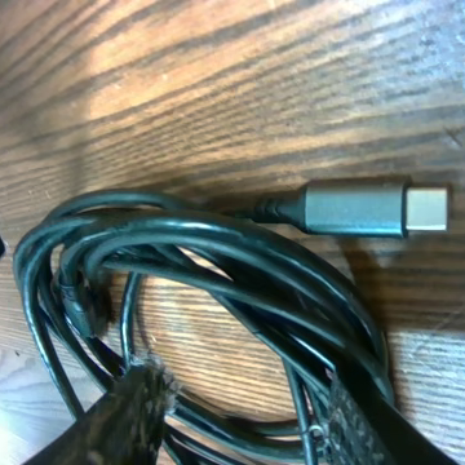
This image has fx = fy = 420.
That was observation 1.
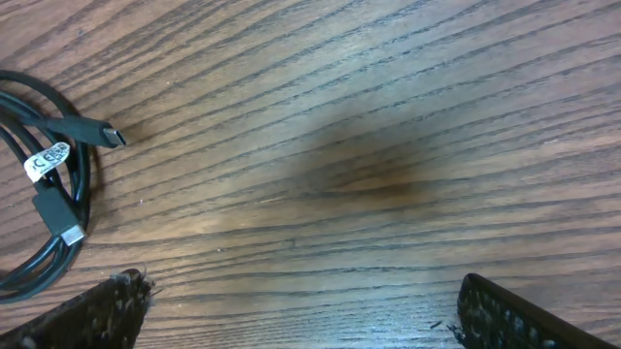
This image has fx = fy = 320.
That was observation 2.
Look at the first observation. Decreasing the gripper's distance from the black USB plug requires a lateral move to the right.
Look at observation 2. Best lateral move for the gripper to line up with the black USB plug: left.
